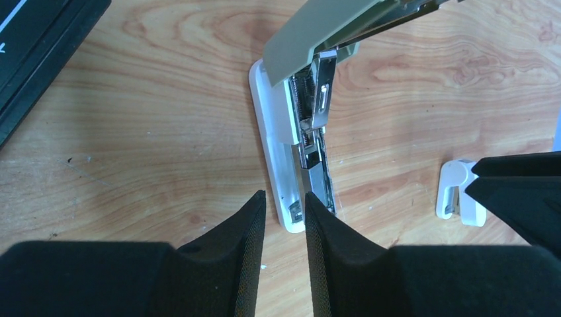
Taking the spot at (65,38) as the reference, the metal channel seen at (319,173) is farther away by 2.6 inches.
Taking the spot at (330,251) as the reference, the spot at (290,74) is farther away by 1.9 inches.
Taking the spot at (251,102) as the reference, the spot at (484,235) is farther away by 9.9 inches.
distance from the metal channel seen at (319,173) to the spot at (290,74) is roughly 2.2 inches
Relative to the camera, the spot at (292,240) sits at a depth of 7.5 inches.
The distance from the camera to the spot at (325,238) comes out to 3.4 inches.
